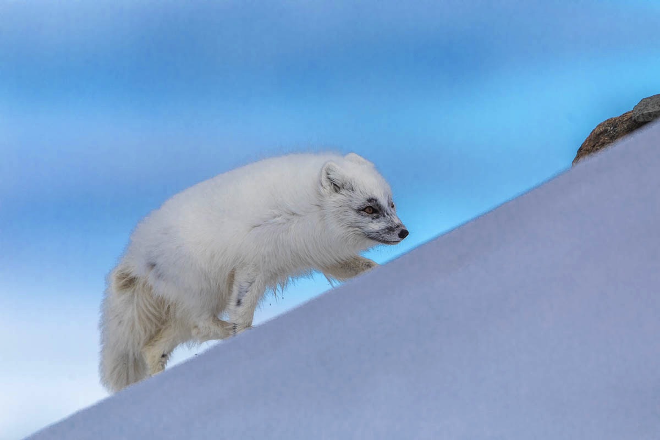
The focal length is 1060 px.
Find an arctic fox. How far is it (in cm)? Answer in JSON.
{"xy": [237, 253], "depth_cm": 175.9}
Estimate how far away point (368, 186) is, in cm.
179.1
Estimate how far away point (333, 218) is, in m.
1.78
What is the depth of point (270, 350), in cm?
122.2
